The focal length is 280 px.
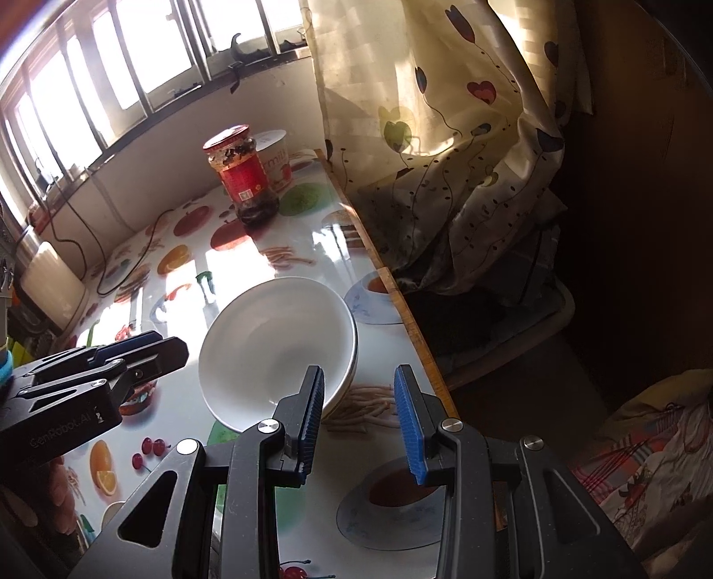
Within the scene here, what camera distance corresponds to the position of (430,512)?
13.4 cm

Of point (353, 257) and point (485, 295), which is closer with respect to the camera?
point (353, 257)

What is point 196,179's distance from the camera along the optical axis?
48.0cm

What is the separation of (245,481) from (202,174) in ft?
2.01

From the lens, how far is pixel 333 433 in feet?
0.59

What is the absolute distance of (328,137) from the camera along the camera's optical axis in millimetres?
428

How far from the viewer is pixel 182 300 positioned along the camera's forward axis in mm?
298

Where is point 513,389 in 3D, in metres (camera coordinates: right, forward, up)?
(0.484, 0.717, -0.265)

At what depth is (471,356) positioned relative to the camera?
0.52 metres

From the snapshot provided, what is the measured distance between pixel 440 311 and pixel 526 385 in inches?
18.23

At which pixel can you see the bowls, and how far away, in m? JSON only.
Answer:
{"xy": [276, 352], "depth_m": 0.188}

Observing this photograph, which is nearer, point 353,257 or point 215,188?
point 353,257

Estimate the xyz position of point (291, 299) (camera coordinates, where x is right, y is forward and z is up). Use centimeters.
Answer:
(-4.5, 18.9, 0.3)

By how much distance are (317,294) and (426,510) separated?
0.535 feet

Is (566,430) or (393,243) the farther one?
(566,430)

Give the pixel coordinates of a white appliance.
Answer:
(54, 285)

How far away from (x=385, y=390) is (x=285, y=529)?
130mm

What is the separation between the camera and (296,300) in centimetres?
18.8

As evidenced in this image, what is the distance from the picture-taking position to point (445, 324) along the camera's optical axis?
0.54 metres
